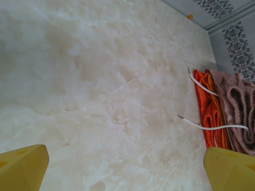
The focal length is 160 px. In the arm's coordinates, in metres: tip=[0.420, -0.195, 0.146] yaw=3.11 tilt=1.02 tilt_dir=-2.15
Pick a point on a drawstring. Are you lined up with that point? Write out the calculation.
Drawstring: pixel (215, 127)
Going straight down, the gripper lands at: (55, 153)
Offset right in the image ≈ 0.370 m
Offset up in the image ≈ 0.067 m
Image right, in the arm's axes = (cos(yaw), sin(yaw)) = (cos(3.11), sin(3.11)) = (-1.000, 0.032)
Image up, in the arm's axes = (-sin(yaw), cos(yaw)) = (-0.032, -1.000)
Move = offset right * image right + offset up * image up = 0.370 * (-1.000, 0.032) + 0.067 * (-0.032, -1.000) = (-0.372, -0.055) m
New position = tip + move = (0.420, -0.195) + (-0.372, -0.055) = (0.048, -0.250) m
Length of the move = sqrt((-0.372)^2 + (-0.055)^2) = 0.376 m
Lined up (within 0.02 m)? 0.376 >= 0.02, so no
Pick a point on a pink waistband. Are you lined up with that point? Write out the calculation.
Pink waistband: pixel (239, 103)
Going straight down, the gripper lands at: (55, 153)
Offset right in the image ≈ 0.390 m
Offset up in the image ≈ 0.122 m
Image right, in the arm's axes = (cos(yaw), sin(yaw)) = (cos(3.11), sin(3.11)) = (-1.000, 0.032)
Image up, in the arm's axes = (-sin(yaw), cos(yaw)) = (-0.032, -1.000)
Move = offset right * image right + offset up * image up = 0.390 * (-1.000, 0.032) + 0.122 * (-0.032, -1.000) = (-0.394, -0.110) m
New position = tip + move = (0.420, -0.195) + (-0.394, -0.110) = (0.026, -0.305) m
Length of the move = sqrt((-0.394)^2 + (-0.110)^2) = 0.409 m
Lined up (within 0.02 m)? 0.409 >= 0.02, so no
